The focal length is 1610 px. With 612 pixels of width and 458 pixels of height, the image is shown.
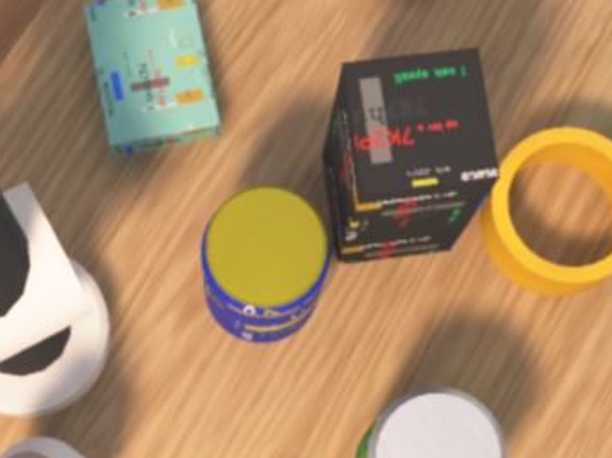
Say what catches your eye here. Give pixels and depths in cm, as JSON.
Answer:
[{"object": "box", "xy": [407, 154], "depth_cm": 80.2}, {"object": "jar", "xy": [264, 262], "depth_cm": 84.7}]

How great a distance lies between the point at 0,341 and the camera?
2.534ft

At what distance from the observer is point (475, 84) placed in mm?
811

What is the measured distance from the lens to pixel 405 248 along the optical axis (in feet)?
3.150

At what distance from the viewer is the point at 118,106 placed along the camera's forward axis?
3.175 ft
